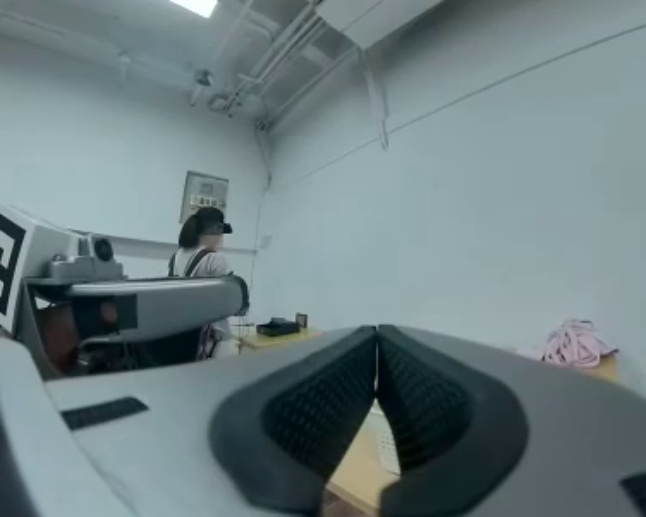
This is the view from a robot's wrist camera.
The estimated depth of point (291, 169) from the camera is 2.7 m.
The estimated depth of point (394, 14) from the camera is 1.2 m.
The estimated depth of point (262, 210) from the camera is 3.1 m.
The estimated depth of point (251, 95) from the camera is 2.6 m.
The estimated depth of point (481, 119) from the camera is 1.1 m.
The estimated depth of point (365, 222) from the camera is 1.9 m.
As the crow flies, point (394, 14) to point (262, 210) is 2.5 m.
